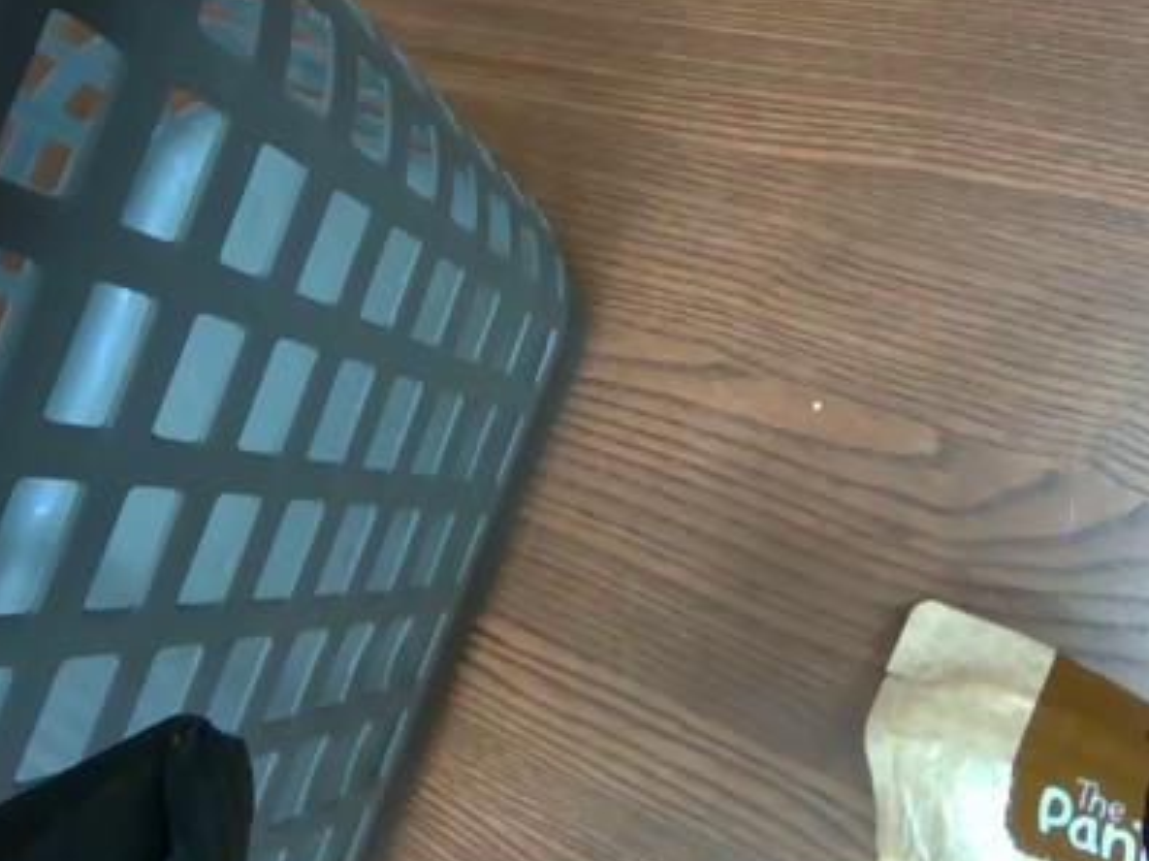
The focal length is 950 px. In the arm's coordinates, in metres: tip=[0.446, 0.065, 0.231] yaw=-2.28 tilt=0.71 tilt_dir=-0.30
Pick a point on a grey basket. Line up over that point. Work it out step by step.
Grey basket: pixel (173, 312)
Going straight down, the gripper lands at: (901, 669)
Offset right in the image ≈ -0.114 m
Offset up in the image ≈ 0.070 m
Image right, in the arm's axes = (cos(yaw), sin(yaw)) = (cos(-2.28), sin(-2.28)) = (-0.651, -0.759)
Image up, in the arm's axes = (-sin(yaw), cos(yaw)) = (0.759, -0.651)
Move = offset right * image right + offset up * image up = -0.114 * (-0.651, -0.759) + 0.070 * (0.759, -0.651) = (0.127, 0.041) m
New position = tip + move = (0.446, 0.065) + (0.127, 0.041) = (0.573, 0.106) m
Distance to move = sqrt(0.127^2 + 0.041^2) = 0.133 m
Lined up before the move (within 0.02 m)? 0.133 >= 0.02, so no
